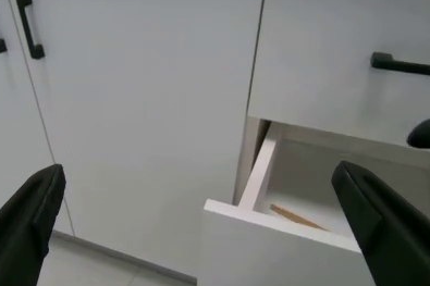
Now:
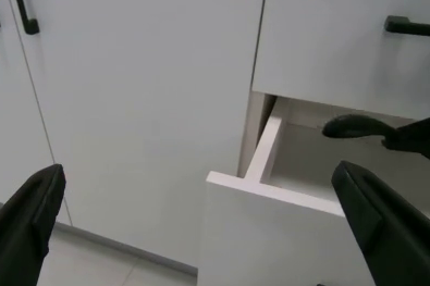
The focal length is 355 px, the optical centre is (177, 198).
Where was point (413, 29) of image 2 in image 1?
[396, 67]
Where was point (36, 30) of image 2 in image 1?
[41, 55]
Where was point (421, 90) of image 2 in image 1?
[406, 120]
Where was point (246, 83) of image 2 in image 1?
[242, 108]
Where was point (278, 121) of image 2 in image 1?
[273, 143]
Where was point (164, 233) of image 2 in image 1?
[164, 245]
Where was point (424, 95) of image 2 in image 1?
[408, 124]
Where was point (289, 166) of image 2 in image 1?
[284, 184]
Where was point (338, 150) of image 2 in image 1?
[331, 166]
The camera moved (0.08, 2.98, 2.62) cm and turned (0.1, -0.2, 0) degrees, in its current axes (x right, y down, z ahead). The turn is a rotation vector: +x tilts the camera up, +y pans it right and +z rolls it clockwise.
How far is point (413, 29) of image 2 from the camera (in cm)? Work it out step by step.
Match in image 1: (396, 67)
Lens distortion: small
Corrected for the turn = (396, 67) rotated by (-0.1, 0.2, 0) degrees = (398, 67)
Shift in y = 67 - 29 = 38 px
Pixels from centre = 67 - 198 = -131 px
Depth = (focal length * move down - pixels from centre * move ahead) / shift = (355 * 2.98 - (-131) * 2.62) / 38 = (1057.9 - (-343.22)) / 38 = 1401.12 / 38 = 36.9 cm
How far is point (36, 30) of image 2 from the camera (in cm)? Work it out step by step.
Match in image 1: (41, 55)
Lens distortion: small
Corrected for the turn = (41, 55) rotated by (-0.1, 0.2, 0) degrees = (43, 56)
Shift in y = 56 - 30 = 26 px
Pixels from centre = 56 - 198 = -142 px
Depth = (focal length * move down - pixels from centre * move ahead) / shift = (355 * 2.98 - (-142) * 2.62) / 26 = (1057.9 - (-372.04)) / 26 = 1429.94 / 26 = 55.0 cm
